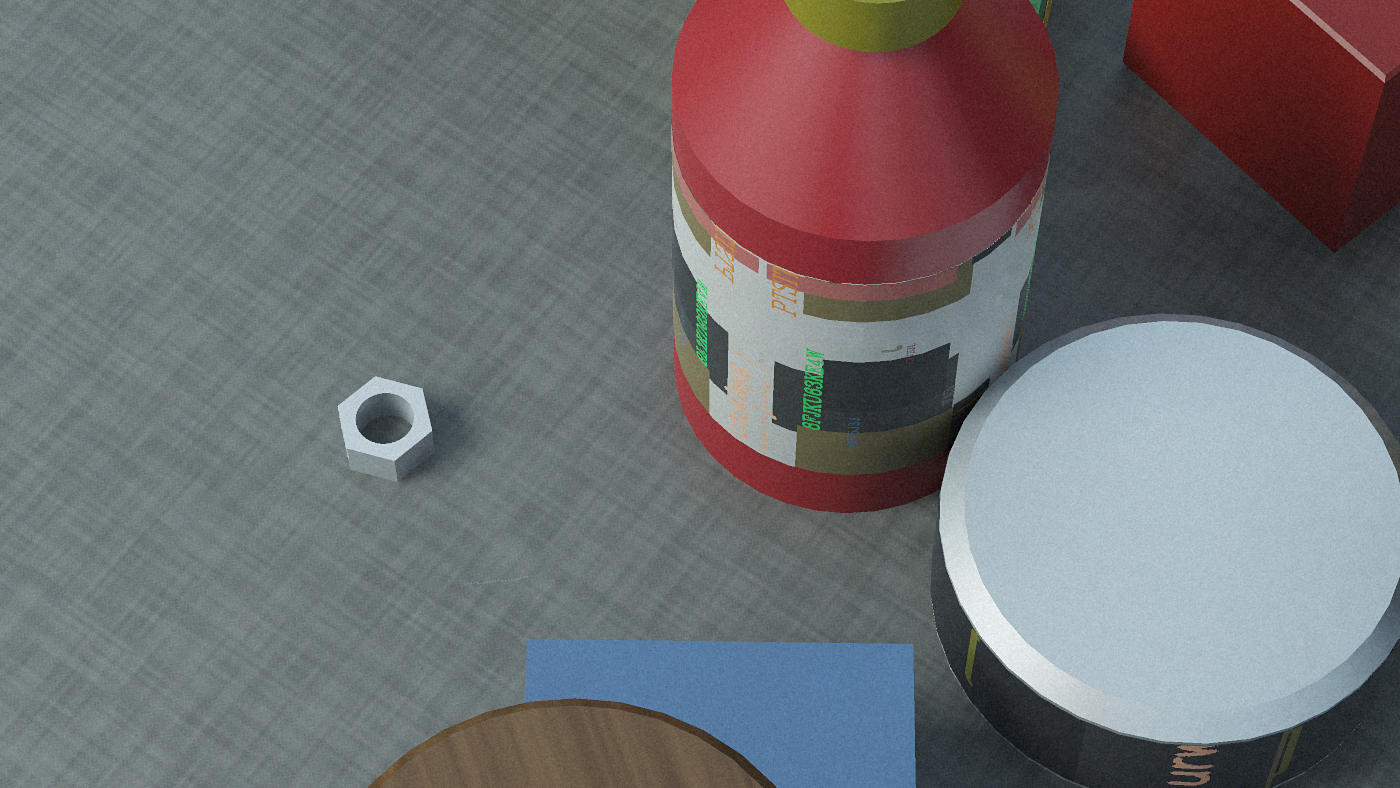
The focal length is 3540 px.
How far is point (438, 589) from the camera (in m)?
0.648
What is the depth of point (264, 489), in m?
0.658
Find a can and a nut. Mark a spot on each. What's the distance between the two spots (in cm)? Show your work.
Can: pixel (1170, 556), depth ~ 61.2 cm
Nut: pixel (384, 404), depth ~ 66.2 cm
Offset in the image plane ~ 14.3 cm
Depth offset = 66.2 - 61.2 = 5.0 cm
Distance = sqrt(offset in the image plane**2 + depth offset**2) = sqrt(14.3**2 + 5.0**2) = 15.1 cm
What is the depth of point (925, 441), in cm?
63.8
